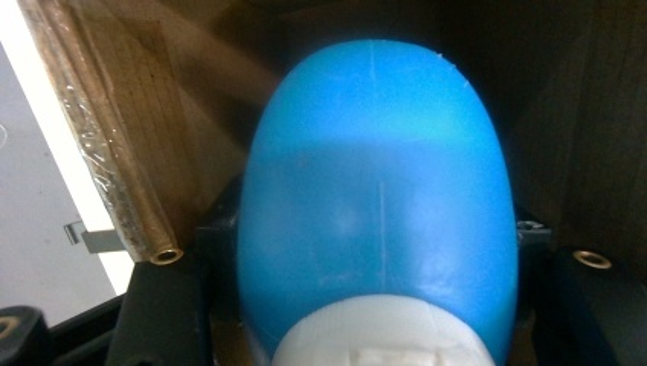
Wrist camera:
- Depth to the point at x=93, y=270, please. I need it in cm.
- Approximately 114.6 cm.
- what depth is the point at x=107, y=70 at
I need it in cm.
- Approximately 5.4 cm.
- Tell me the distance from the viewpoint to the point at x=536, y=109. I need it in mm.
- Approximately 97 mm.
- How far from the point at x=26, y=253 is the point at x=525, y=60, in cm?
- Approximately 154.4 cm.
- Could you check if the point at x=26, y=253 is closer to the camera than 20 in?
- No.
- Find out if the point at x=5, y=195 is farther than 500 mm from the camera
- Yes.
